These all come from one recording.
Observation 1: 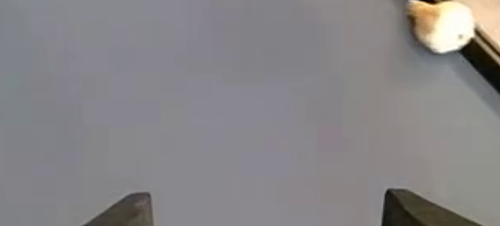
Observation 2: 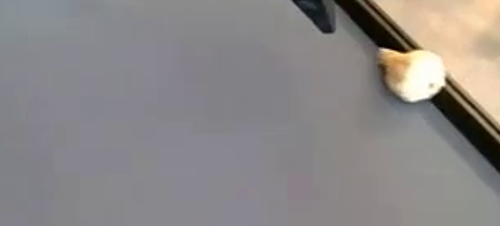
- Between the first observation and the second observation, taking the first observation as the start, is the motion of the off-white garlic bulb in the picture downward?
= yes
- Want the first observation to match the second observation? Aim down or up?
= up
